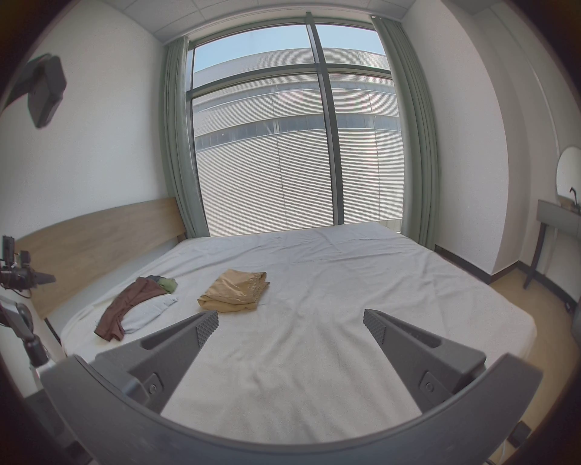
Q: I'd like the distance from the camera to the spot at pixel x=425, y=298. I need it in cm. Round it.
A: Around 41 cm
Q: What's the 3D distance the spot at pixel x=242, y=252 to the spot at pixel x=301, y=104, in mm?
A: Around 1461 mm
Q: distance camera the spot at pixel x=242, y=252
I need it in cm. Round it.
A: Around 104 cm
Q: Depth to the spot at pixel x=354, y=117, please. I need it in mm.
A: Around 1204 mm
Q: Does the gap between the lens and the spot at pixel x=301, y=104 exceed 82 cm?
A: Yes
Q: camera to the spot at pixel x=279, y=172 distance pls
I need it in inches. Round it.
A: Around 57 in
